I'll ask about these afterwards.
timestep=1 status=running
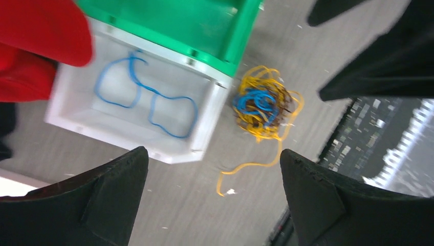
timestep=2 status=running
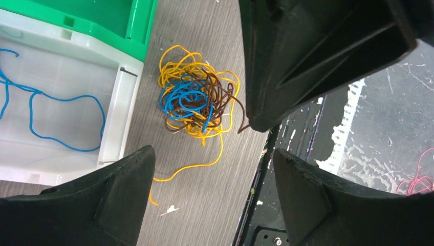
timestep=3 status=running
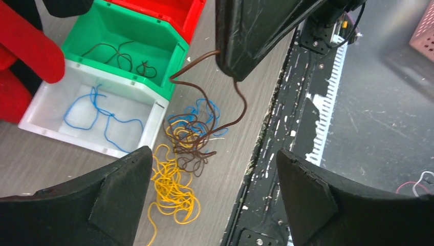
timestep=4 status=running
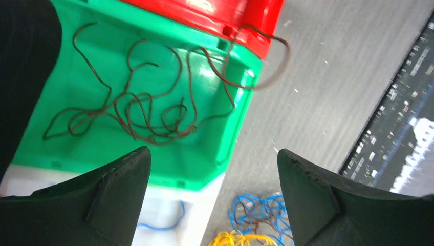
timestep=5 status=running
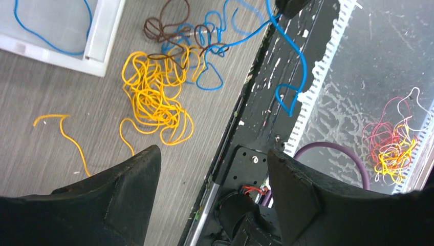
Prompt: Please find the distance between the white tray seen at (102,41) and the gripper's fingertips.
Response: 17.0 centimetres

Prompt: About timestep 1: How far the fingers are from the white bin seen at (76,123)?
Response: 17.9 centimetres

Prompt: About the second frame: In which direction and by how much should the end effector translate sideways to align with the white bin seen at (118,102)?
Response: 9.3 centimetres to the left

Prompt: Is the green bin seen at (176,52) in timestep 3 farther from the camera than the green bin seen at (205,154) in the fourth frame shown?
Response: yes

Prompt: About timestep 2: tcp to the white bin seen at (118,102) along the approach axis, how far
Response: 7.1 centimetres

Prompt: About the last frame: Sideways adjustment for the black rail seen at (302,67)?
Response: 14.3 centimetres to the right

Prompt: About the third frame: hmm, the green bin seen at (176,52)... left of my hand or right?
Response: left

